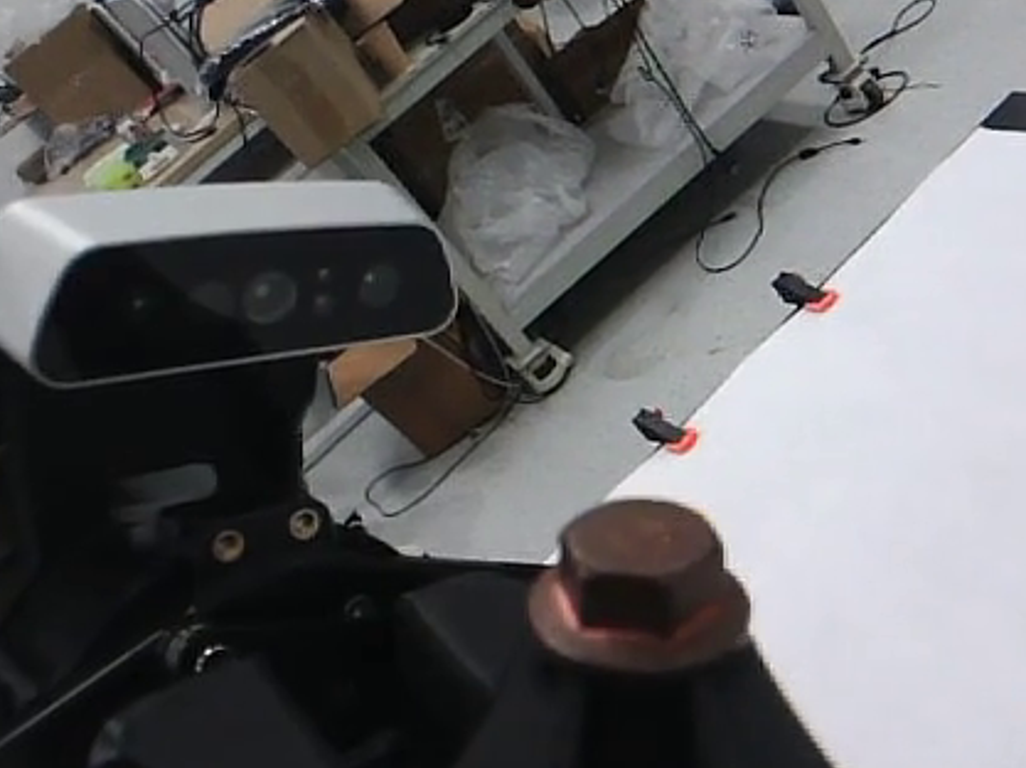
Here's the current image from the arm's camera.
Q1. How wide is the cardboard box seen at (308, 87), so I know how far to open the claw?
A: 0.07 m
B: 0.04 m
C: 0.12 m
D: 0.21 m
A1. D

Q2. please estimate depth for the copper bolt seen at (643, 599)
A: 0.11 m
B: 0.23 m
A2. A

